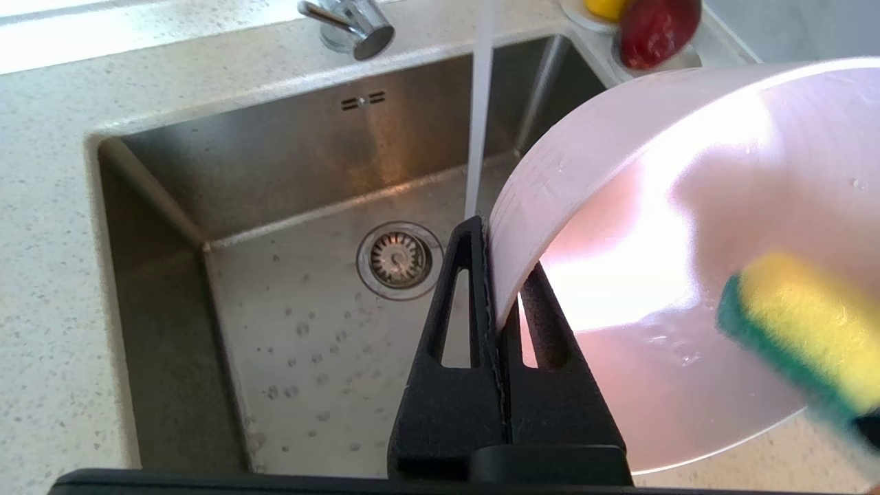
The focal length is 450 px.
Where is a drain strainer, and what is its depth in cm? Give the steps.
Position in the image: (399, 251)
Endpoints: (390, 298), (406, 222)
Size in the image = √((406 - 390)² + (298 - 222)²) = 78 px
Real size ≈ 10.4 cm
Depth = focal length × real size / size in the image = 450 × 10.4 / 78 = 60.0 cm
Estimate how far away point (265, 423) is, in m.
0.488
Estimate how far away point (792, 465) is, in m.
0.330
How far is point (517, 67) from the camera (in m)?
0.518
